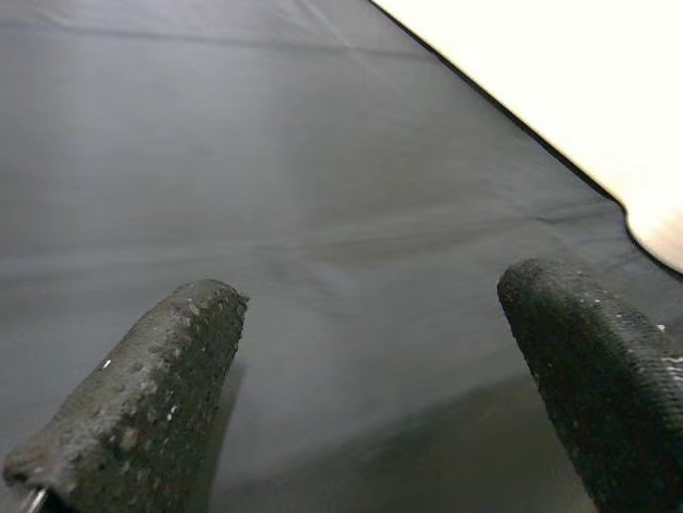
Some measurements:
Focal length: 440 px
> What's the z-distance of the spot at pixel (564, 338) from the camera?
Around 7.7 cm.
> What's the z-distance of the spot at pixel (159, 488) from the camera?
Around 6.5 cm.
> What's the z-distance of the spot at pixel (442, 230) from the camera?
Around 22.2 cm.
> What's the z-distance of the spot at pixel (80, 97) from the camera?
Around 21.3 cm.
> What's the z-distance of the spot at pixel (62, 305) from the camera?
Around 13.8 cm.
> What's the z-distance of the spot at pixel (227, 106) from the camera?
Around 24.5 cm.
